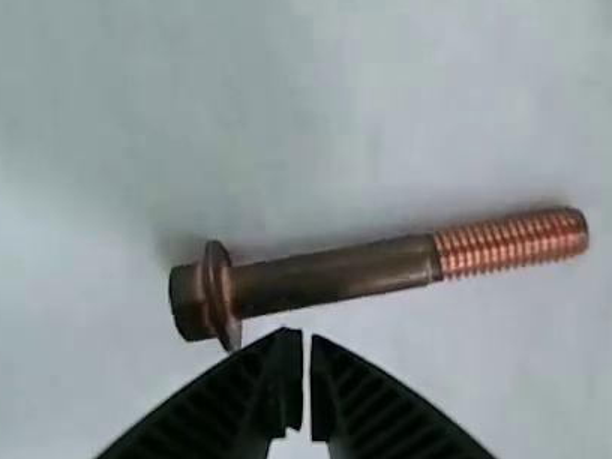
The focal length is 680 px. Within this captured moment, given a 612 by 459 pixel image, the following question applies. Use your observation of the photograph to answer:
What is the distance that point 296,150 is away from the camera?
0.128 metres

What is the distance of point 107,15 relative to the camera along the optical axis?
12.2 cm

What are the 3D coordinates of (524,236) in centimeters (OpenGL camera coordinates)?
(4.2, -0.1, -12.8)

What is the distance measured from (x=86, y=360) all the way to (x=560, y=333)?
0.336 ft

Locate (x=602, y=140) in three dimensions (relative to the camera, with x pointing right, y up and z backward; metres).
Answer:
(0.054, 0.016, -0.123)

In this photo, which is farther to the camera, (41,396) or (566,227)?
(41,396)

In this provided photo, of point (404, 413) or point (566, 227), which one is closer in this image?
point (404, 413)

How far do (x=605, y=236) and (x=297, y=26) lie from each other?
71 millimetres

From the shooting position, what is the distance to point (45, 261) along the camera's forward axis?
0.142m

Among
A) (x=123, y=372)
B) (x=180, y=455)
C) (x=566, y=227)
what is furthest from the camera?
(x=123, y=372)

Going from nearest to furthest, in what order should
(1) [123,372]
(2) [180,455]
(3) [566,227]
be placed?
(2) [180,455] → (3) [566,227] → (1) [123,372]

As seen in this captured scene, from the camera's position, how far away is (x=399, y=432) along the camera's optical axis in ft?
0.332

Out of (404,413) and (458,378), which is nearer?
(404,413)

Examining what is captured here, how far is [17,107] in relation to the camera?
130 millimetres

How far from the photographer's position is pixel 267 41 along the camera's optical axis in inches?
4.77

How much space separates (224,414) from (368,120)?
0.058 meters

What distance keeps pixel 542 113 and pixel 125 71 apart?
7.6 centimetres

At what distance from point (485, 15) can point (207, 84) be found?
5.0cm

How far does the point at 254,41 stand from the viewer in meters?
0.121

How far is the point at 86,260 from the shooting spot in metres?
0.141

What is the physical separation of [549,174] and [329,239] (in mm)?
44

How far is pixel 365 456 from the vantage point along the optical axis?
0.097 meters

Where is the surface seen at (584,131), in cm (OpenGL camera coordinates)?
(5.1, 1.8, -12.3)
